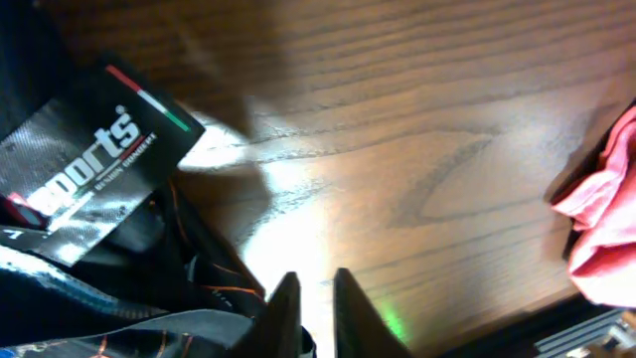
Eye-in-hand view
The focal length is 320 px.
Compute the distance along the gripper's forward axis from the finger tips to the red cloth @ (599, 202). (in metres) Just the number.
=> 0.095
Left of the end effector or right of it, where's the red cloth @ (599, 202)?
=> right
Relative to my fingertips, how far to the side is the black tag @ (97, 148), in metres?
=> 0.051 to the left
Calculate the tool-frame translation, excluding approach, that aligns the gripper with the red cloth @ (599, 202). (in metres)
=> 0.167 to the right; 0.020 down
